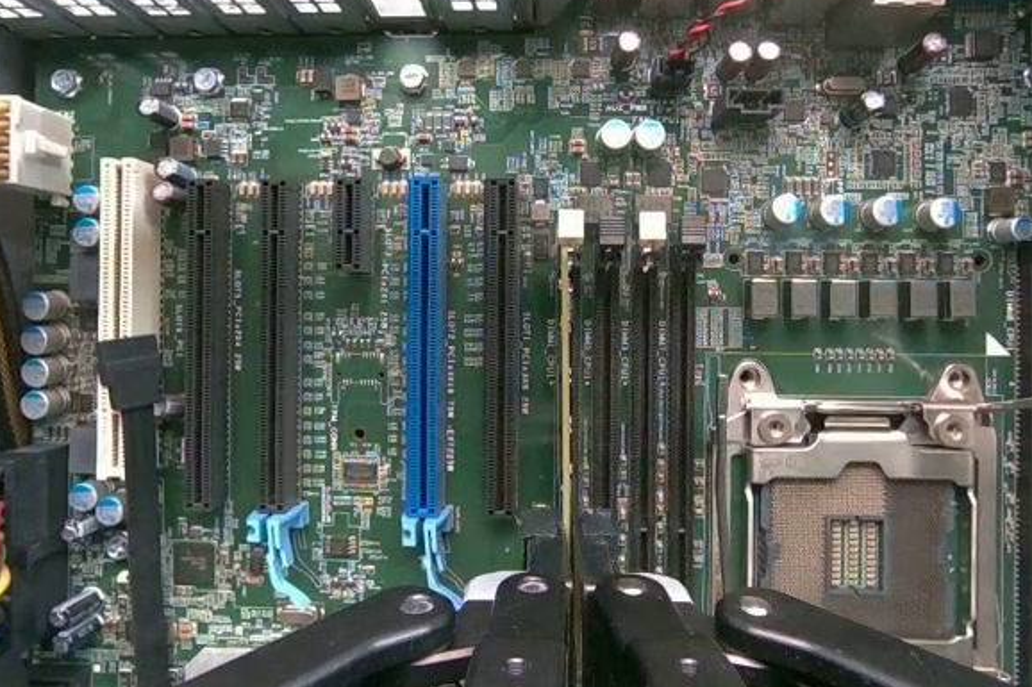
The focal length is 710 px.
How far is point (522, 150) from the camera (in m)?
0.195
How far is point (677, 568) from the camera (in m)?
0.189
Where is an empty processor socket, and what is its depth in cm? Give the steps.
Pixel: (856, 529)
Edge pixels: (719, 511), (998, 518)
Size in pixels = √((998 − 719)² + (518 − 511)²) = 279 px
True size ≈ 7.5 cm
Distance from the camera = focal length × true size / size in pixels = 710 × 7.5 / 279 = 19.1 cm
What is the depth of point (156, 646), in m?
0.193
